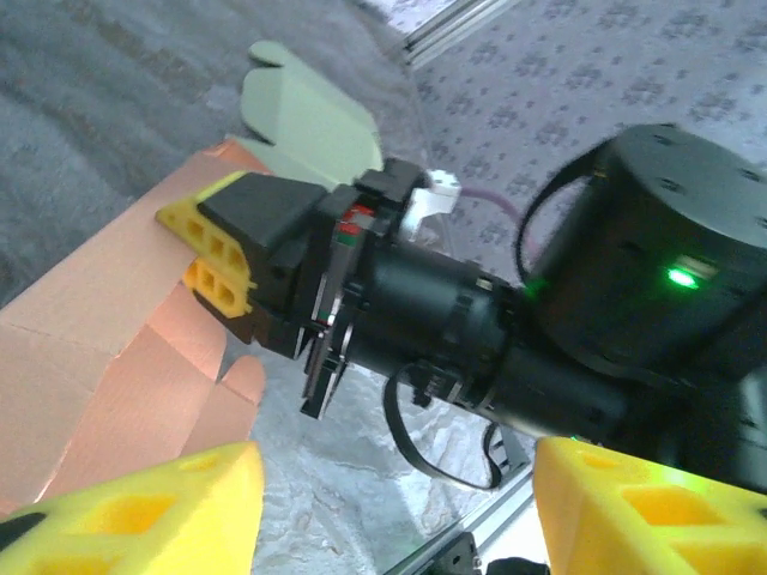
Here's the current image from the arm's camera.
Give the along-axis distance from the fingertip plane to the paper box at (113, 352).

0.051 meters

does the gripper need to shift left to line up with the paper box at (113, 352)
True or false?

true

